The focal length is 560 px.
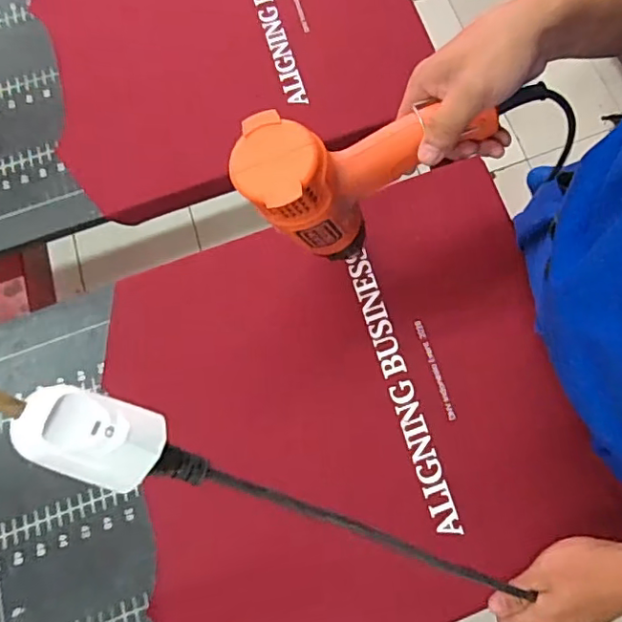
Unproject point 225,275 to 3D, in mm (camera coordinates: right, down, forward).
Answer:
(-86, -42, 621)

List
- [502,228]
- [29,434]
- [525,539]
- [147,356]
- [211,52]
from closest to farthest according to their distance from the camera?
[29,434]
[525,539]
[502,228]
[147,356]
[211,52]

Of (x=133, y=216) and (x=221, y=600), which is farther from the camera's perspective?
(x=133, y=216)

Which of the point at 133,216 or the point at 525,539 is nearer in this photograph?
the point at 525,539

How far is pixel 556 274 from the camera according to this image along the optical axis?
41.8cm

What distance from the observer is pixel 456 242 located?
1.866ft

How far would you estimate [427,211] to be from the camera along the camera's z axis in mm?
576

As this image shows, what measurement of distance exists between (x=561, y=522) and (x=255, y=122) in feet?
1.40

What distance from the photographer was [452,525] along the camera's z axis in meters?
0.52

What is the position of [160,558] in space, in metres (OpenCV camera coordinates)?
(-0.127, 0.214, 0.571)

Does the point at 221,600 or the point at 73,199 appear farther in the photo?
the point at 73,199

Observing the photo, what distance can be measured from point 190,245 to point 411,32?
3.475ft

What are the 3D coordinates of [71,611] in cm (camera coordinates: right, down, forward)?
(-19.9, 25.4, 57.6)

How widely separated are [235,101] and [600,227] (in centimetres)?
46.3

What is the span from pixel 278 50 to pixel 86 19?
24.5 centimetres

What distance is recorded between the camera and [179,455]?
346 millimetres

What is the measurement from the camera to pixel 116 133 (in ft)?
2.24

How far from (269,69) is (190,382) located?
0.36m

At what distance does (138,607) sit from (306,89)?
21.00 inches

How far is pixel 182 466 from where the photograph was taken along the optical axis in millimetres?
346

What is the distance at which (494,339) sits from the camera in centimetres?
54.6

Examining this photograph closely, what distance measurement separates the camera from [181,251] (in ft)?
5.18

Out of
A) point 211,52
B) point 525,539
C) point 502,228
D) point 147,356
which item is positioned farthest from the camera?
point 211,52
